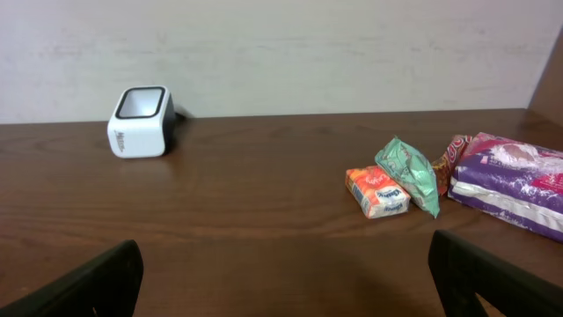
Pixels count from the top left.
Q1. After a 12 cm push forward along its pointing axis, is the end effector still shy of the orange snack packet @ <382, 197>? True or false?
A1. True.

Q2. Need to know: does aligning with the orange snack packet @ <382, 197> require a leftward move of the jaws? True or false?
A2. False.

Q3. By how much should the gripper move forward to bring its tips level with the pale green packet @ <399, 158>?
A3. 27.0 cm.

